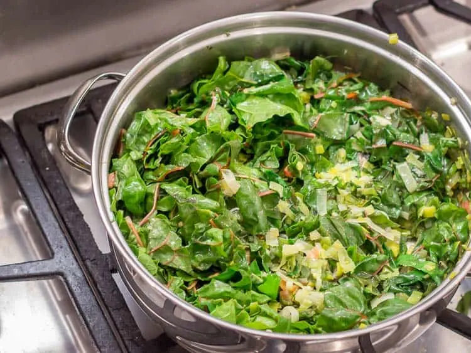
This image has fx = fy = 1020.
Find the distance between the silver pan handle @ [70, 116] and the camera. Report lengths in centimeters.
70.4 cm
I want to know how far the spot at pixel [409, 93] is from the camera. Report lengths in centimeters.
78.1 cm
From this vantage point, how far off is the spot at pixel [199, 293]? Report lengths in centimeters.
68.2 cm
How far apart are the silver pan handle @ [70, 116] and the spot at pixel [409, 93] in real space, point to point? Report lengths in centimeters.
25.4 cm
